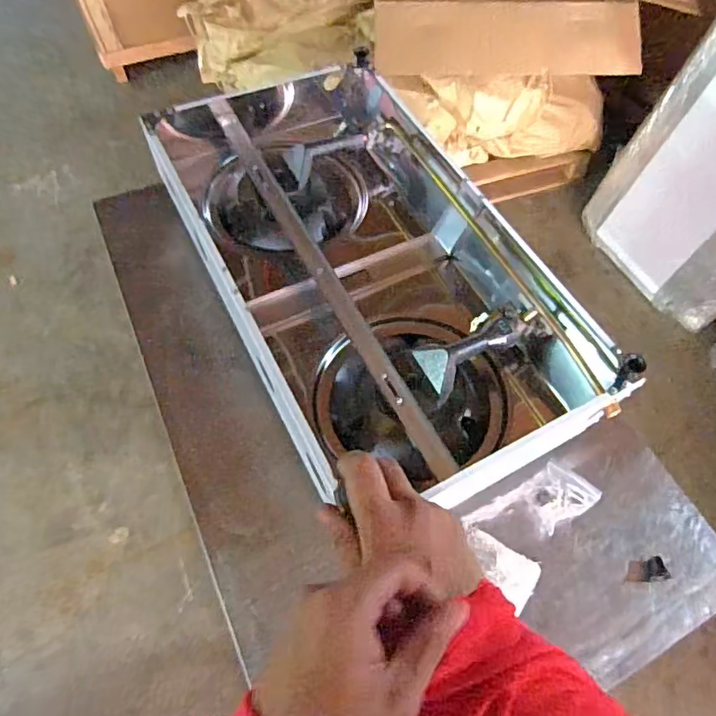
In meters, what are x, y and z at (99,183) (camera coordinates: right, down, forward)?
(-0.900, -0.621, 2.045)

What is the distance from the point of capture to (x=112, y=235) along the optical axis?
3.068 ft

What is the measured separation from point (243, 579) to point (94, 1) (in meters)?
2.244

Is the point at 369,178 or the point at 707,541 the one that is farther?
the point at 369,178

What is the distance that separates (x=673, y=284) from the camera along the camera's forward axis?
1.677 metres

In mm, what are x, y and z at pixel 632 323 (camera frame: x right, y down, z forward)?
(941, -117, 1808)

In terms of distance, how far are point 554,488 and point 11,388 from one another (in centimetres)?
148.4

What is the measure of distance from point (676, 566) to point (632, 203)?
1.398 m

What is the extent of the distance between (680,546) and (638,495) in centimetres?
7.8

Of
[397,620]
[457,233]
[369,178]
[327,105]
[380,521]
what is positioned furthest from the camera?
[327,105]

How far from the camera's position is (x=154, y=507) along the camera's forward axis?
1458 millimetres

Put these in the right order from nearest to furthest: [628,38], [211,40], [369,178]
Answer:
[369,178]
[628,38]
[211,40]

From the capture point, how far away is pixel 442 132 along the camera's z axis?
1618mm

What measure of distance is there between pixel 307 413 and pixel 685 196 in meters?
1.471

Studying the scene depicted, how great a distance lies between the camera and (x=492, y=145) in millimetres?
1806

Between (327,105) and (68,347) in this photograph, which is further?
(68,347)

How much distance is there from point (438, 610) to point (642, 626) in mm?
468

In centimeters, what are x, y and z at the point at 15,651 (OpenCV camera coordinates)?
(-77.6, 67.5, 136.6)

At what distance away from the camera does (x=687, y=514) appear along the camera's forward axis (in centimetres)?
70.4

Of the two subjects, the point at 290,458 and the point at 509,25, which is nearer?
the point at 290,458

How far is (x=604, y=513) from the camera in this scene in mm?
711

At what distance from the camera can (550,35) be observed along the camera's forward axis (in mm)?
1525

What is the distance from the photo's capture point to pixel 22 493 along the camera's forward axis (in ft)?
4.850
